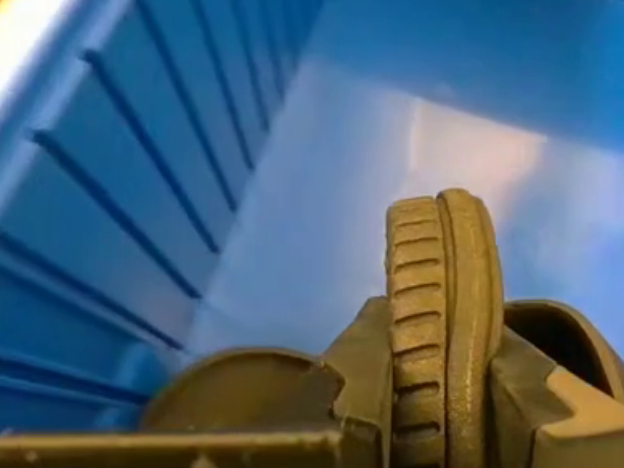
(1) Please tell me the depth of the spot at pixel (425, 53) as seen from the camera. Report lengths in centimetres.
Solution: 39.9 centimetres.
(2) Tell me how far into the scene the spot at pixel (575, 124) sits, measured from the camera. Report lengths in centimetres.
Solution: 37.3 centimetres.
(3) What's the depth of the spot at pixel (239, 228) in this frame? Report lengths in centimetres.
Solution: 35.2 centimetres.
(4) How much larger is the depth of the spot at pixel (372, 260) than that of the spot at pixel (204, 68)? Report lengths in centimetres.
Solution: 9.6 centimetres.
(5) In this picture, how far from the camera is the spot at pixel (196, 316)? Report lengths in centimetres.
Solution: 32.8 centimetres.
